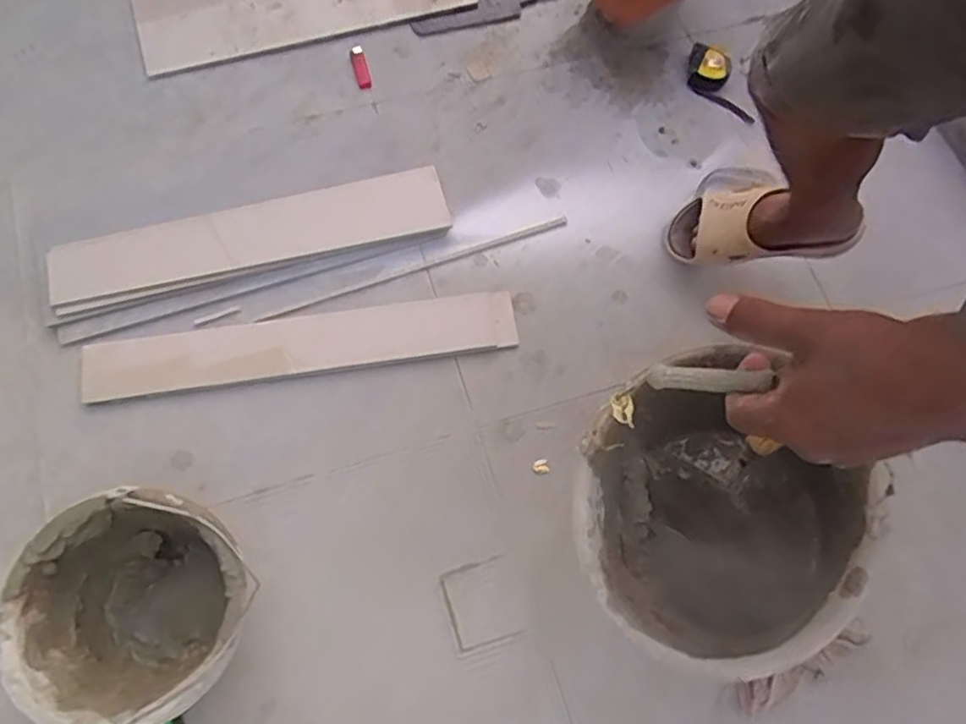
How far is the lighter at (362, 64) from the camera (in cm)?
119.6
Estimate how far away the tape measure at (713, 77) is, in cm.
120.8
